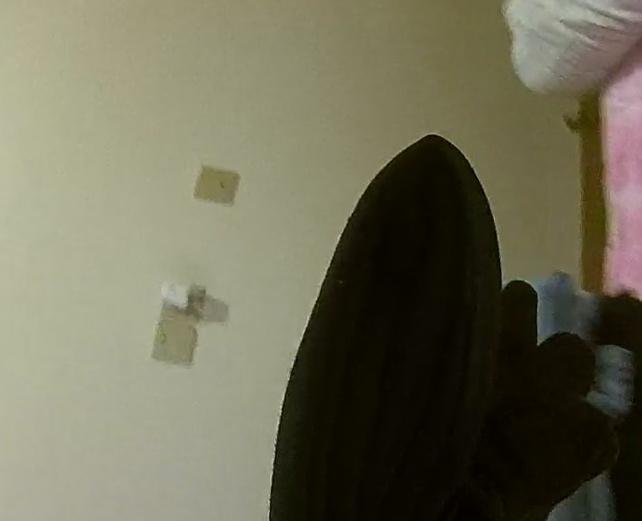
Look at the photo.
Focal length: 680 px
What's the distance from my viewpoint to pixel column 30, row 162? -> 155.0 cm from the camera.
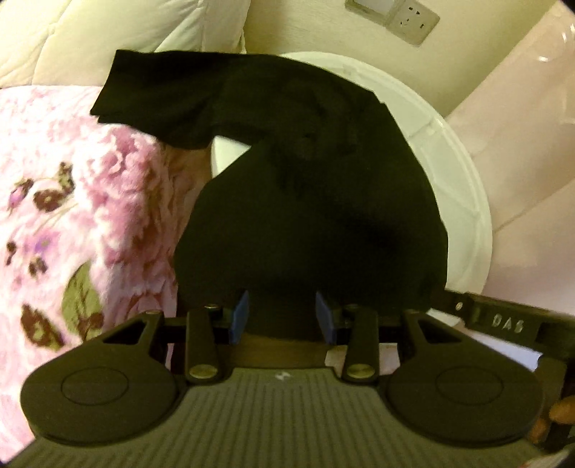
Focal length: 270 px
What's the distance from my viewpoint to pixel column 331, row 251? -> 26.3 cm from the camera.
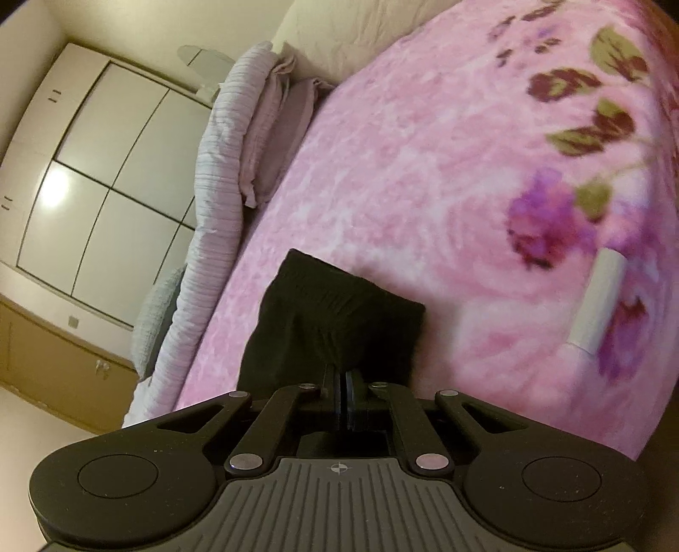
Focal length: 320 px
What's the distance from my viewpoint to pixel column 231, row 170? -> 73.7 cm from the camera.
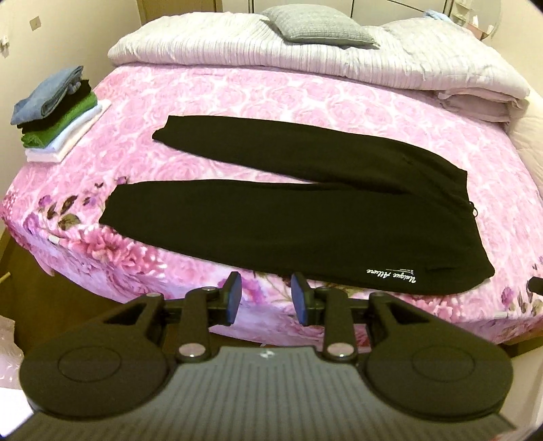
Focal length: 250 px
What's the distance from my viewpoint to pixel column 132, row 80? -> 81.6 cm from the camera.
